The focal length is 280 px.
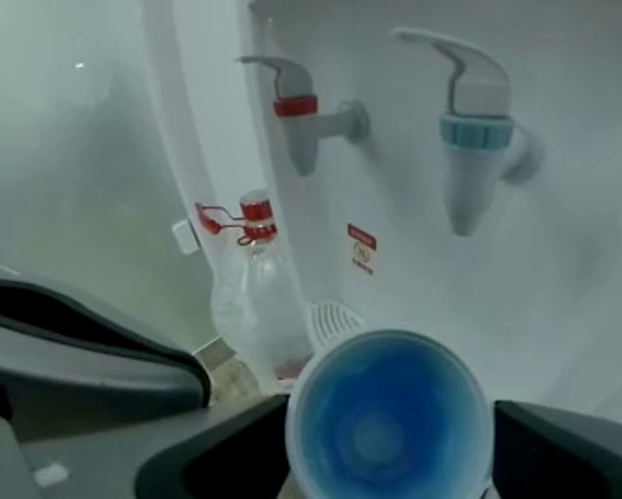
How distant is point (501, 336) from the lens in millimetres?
144

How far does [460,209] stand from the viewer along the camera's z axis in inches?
3.52

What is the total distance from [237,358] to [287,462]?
807 mm

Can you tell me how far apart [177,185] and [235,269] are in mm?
324

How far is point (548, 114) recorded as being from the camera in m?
0.080

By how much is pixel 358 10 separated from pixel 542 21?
9.2 cm

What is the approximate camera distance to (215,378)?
783 mm

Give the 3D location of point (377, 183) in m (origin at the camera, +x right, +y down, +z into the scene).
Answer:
(0.044, -0.046, 0.187)

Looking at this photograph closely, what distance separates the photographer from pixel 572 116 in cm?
7.1

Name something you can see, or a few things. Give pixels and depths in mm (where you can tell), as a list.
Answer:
- blue paper cup (392,432): 95 mm
- red tap (297,114): 150 mm
- white water dispenser (535,19)
- blue tap (470,149): 74 mm

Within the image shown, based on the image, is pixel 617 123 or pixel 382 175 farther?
pixel 382 175

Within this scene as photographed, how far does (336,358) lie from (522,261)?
108 mm

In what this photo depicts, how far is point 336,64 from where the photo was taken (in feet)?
0.520

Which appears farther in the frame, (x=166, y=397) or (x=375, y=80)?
(x=375, y=80)

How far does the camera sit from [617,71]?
0.047m

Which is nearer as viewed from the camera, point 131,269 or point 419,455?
point 419,455

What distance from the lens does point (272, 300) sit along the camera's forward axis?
41.8 cm

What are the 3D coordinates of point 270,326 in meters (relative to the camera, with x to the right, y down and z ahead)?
(-0.062, 0.113, 0.419)
